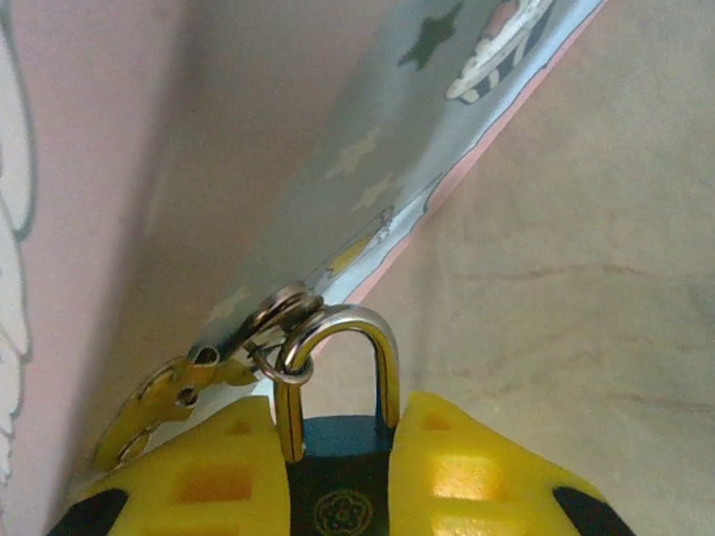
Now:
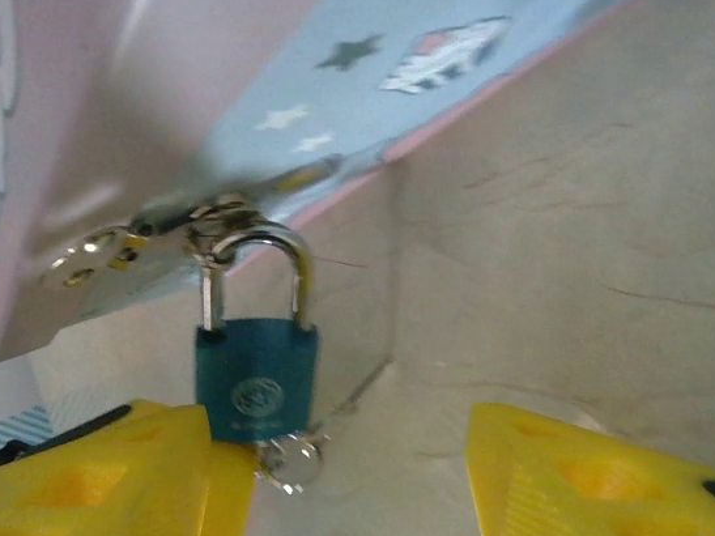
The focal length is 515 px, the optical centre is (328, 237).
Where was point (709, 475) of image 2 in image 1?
on the gripper
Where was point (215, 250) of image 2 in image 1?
moved
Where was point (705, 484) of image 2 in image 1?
on the gripper
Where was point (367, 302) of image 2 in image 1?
hidden
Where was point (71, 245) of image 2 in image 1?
moved
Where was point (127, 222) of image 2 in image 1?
moved
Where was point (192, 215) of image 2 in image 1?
moved
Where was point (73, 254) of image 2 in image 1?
moved
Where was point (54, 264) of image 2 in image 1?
moved
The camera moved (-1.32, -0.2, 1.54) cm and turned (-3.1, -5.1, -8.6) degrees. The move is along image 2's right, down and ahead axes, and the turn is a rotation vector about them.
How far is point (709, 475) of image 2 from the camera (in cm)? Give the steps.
In image 1: it moves with the camera, so can't triangulate
Estimated depth ≈ 6.4 cm
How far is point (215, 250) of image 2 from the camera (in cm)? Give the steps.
In image 1: it moved, so can't triangulate
Estimated depth ≈ 9.2 cm
